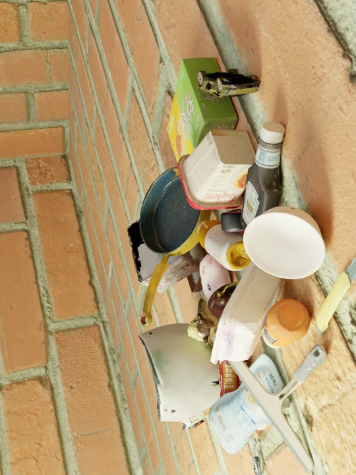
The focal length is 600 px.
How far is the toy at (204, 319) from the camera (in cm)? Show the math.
Endpoints: (205, 301), (189, 337)
True span ≈ 8.0 cm
Apparent span = sqrt((205 - 189)^2 + (337 - 301)^2) = 39 px
Depth = focal length * true span / apparent span = 600 * 8.0 / 39 = 123.1 cm
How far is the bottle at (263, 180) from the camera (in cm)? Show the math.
Endpoints: (265, 122), (249, 223)
True span ≈ 16.4 cm
Apparent span = sqrt((265 - 249)^2 + (223 - 122)^2) = 102 px
Depth = focal length * true span / apparent span = 600 * 16.4 / 102 = 96.5 cm
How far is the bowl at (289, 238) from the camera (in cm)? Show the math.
Endpoints: (243, 242), (324, 242)
True span ≈ 11.7 cm
Apparent span = 324 - 243 = 81 px
Depth = focal length * true span / apparent span = 600 * 11.7 / 81 = 86.7 cm
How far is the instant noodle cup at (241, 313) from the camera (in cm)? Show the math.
Endpoints: (259, 267), (218, 363)
True span ≈ 17.1 cm
Apparent span = sqrt((259 - 218)^2 + (363 - 267)^2) = 104 px
Depth = focal length * true span / apparent span = 600 * 17.1 / 104 = 98.7 cm
